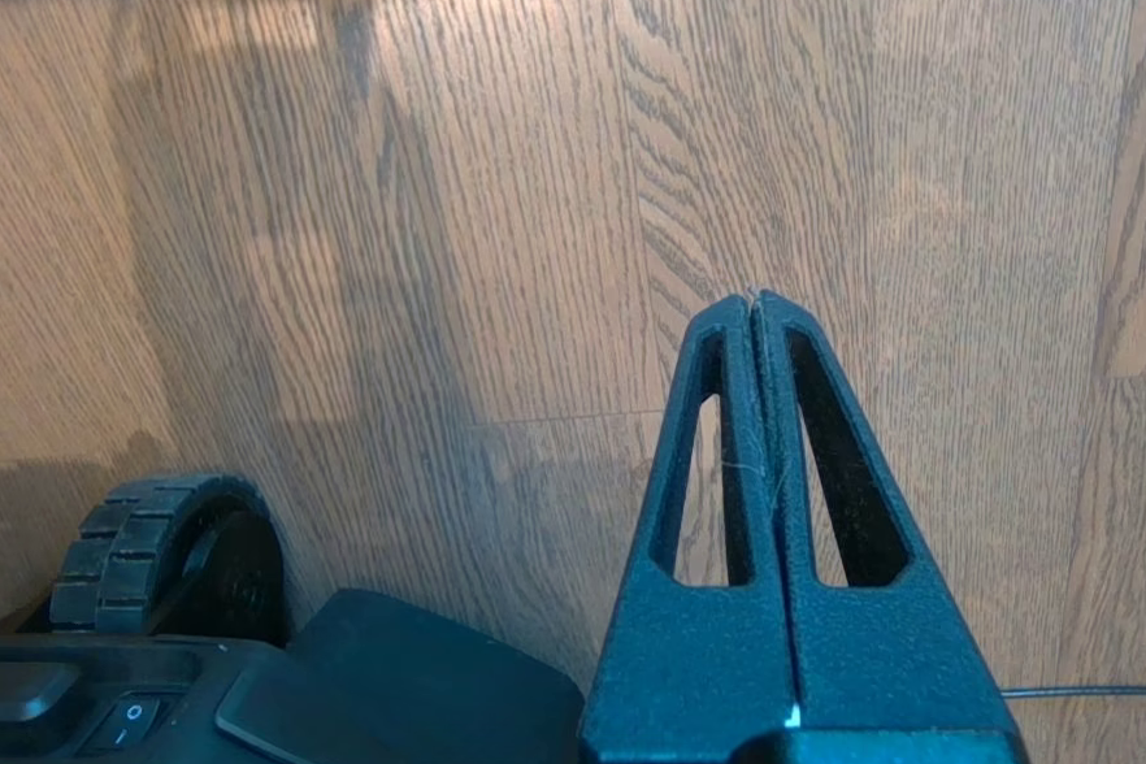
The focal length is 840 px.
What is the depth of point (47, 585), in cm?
58.5
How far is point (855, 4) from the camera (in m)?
0.404
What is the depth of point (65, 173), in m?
0.458
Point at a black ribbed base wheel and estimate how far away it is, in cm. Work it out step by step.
Location: (176, 555)
Edges: (68, 549), (281, 561)
Apparent size = √((281 − 68)² + (561 − 549)²) = 213 px
Actual size ≈ 12.5 cm
Distance = focal length × actual size ÷ apparent size = 840 × 12.5 ÷ 213 = 49.3 cm
